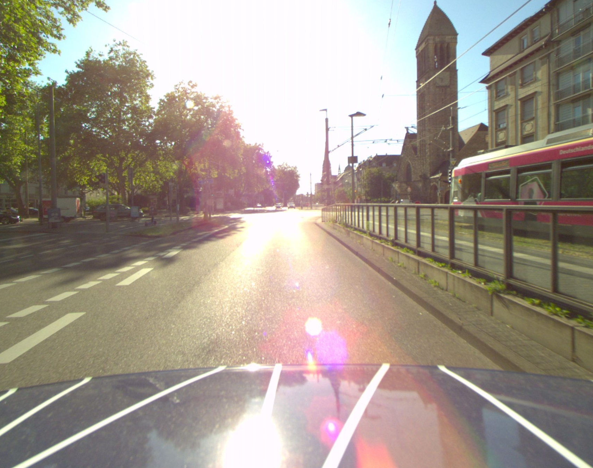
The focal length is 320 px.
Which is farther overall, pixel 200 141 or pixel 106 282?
pixel 200 141

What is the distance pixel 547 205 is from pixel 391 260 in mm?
6665

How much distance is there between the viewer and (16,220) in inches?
1090

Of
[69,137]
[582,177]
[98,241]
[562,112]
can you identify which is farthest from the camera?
[69,137]

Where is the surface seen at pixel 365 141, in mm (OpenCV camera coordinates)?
(5106, -7048, 23937)

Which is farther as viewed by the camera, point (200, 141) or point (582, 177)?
point (200, 141)

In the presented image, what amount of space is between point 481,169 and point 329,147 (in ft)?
41.8

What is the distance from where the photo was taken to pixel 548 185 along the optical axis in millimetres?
10271

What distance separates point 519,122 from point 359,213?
105ft

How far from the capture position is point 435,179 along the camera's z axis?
74.8m

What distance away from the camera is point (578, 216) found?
9.30 m

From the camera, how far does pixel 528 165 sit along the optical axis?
11027 mm

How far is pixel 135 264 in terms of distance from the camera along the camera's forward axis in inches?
342

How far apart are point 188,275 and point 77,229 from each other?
16.1 m

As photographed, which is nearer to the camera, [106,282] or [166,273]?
[106,282]

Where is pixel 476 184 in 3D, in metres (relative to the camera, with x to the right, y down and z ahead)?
(7.98, -2.25, 14.60)

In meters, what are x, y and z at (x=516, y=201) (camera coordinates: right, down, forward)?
(7.83, -1.20, 11.84)

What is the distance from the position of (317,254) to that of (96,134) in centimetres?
3909

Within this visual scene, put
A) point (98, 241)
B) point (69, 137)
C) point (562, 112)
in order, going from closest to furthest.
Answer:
1. point (98, 241)
2. point (562, 112)
3. point (69, 137)

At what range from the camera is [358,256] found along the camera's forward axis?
8.57 m

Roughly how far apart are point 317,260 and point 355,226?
3261mm

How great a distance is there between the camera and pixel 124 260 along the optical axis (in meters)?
9.28

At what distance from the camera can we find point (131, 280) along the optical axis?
22.9 ft
